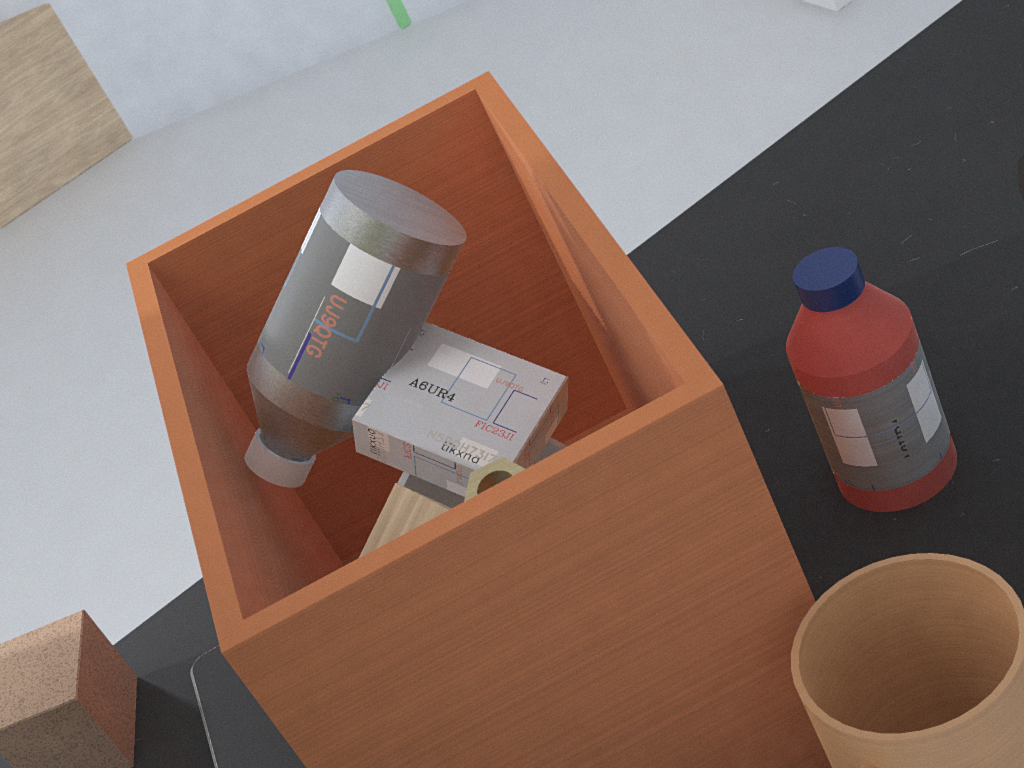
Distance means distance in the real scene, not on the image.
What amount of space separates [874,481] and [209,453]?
0.316 m

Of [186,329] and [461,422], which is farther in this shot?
[186,329]

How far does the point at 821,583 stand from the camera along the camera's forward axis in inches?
33.41

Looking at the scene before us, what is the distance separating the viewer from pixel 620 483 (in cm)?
64.4

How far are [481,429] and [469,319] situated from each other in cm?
17.7

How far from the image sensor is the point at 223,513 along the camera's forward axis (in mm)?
713

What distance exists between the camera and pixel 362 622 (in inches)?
25.29

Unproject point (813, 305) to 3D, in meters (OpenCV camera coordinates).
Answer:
(0.136, -0.035, 0.809)

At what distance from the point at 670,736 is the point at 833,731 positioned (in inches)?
3.56

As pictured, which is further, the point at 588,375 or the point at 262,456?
the point at 588,375

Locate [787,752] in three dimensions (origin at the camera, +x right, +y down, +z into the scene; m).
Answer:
(0.114, 0.152, 0.744)

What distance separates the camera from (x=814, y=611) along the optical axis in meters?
0.687

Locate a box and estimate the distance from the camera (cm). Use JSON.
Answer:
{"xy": [458, 410], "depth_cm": 77.4}

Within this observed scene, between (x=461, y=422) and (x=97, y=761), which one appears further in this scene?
(x=97, y=761)

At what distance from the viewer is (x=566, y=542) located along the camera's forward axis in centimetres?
65.1

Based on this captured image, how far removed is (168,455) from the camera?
270.0 centimetres

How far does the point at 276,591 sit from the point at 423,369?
0.119 meters

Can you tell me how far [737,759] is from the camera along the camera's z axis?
0.737m
